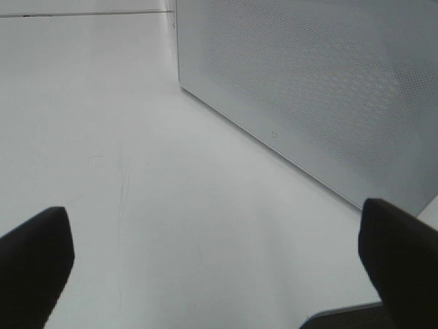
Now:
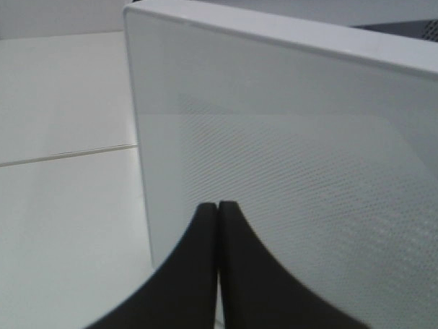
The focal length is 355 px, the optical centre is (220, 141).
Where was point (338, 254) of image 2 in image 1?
[273, 45]
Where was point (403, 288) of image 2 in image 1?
[298, 58]
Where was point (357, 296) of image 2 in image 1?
[280, 69]
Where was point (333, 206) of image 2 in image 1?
[272, 17]
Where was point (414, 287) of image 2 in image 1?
[302, 56]
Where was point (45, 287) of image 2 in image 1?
[107, 85]
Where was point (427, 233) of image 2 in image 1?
[307, 25]
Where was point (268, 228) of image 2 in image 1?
[242, 36]
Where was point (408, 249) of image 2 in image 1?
[301, 36]
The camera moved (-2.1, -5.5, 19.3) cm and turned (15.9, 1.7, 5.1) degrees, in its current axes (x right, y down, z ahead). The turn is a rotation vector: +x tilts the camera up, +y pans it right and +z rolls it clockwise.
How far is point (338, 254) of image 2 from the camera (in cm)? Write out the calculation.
Match in image 1: (273, 45)
Lens distortion: small
With the camera's turn undone = (273, 45) rotated by (-15.9, -1.7, -5.1) degrees = (256, 142)
Disparity in y = 142 - 254 = -112 px
Pixels from centre = 142 - 141 = 1 px
Depth = (focal length · move down - pixels from centre · move ahead) / disparity = (355 · (-5.5) - 1 · 19.3) / (-112) = (-1952.5 - 19.3) / (-112) = -1971.8 / (-112) = 17.6 cm
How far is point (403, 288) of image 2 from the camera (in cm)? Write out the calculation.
Match in image 1: (298, 58)
Lens distortion: small
With the camera's turn undone = (298, 58) rotated by (-15.9, -1.7, -5.1) degrees = (282, 152)
Disparity in y = 152 - 288 = -136 px
Pixels from centre = 152 - 141 = 11 px
Depth = (focal length · move down - pixels from centre · move ahead) / disparity = (355 · (-5.5) - 11 · 19.3) / (-136) = (-1952.5 - 212.3) / (-136) = -2164.8 / (-136) = 15.9 cm
